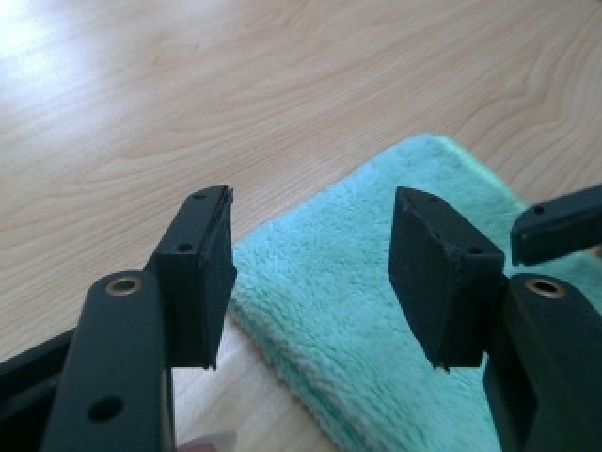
Pixel [162, 66] is at a depth of 9.0 inches.
Pixel [162, 66] lies at a distance from pixel [328, 392] of about 7.7 inches.
Pixel [508, 117] and pixel [279, 191] sit about 6.1 inches from each other.
The segment joining pixel [345, 234] and pixel [134, 194] has a length of 3.7 inches.
The picture puts pixel [476, 142] at a depth of 9.1 inches.
The distance from the camera to pixel [279, 191] is 7.5 inches.
